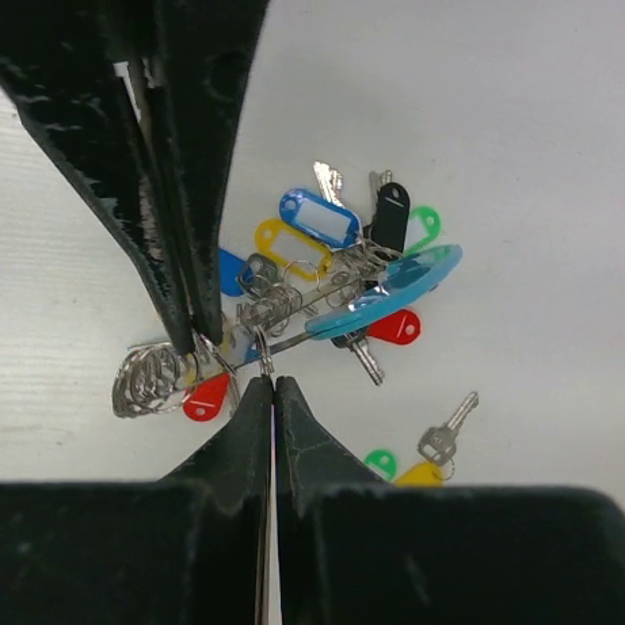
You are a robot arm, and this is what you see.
Operator: Suppose the picture is drawn on a screen starting at its bottom row. Which shows up first, the yellow tag at pixel (279, 243) or the green tag at pixel (382, 461)?
Robot: The green tag
Operator: Horizontally in the camera view, the space between the yellow tag at pixel (279, 243) and the red-tagged key at pixel (397, 328) lies on which side of the yellow tag at pixel (279, 243), right or left?
Robot: Right
Operator: Looking at a see-through print of this image from the printed side, is the red-tagged key at pixel (397, 328) to the right or left of the yellow tag at pixel (279, 243)?
Robot: Right
